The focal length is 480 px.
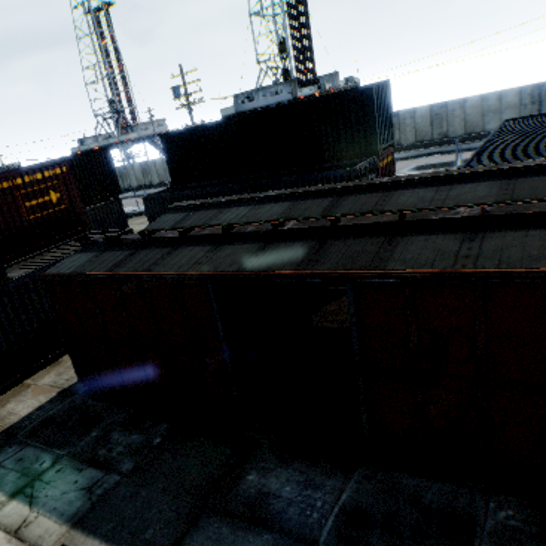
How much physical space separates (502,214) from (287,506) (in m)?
5.54

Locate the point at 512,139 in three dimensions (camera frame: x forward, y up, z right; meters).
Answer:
(20.12, 4.98, 8.85)

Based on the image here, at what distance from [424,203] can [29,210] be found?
44.2ft

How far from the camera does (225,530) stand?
288 inches

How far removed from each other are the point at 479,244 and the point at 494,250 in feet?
0.90

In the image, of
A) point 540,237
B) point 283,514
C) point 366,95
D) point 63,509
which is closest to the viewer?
point 540,237

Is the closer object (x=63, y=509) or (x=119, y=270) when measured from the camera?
(x=63, y=509)

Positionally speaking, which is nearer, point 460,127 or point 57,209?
point 57,209

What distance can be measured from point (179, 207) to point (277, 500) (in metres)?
9.83

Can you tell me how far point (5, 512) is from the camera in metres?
8.22

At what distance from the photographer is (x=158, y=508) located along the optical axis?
7911 millimetres

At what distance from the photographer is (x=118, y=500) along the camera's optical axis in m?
8.19

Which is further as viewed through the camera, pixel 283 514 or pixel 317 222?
pixel 317 222

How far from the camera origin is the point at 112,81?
70.3m

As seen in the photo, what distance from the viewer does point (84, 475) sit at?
898 cm

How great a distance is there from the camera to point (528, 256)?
6.61 meters

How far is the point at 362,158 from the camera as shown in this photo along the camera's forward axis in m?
22.8

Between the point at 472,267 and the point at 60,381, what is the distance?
37.4ft

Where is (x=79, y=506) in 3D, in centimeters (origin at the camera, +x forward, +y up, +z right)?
(815, -437, -363)

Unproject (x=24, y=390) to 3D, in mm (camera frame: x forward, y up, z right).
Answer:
(12903, -3467, -7363)

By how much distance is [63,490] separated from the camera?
8.63m

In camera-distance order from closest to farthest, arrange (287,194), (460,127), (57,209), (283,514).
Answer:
(283,514), (287,194), (57,209), (460,127)

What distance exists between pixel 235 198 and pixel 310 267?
20.9 feet
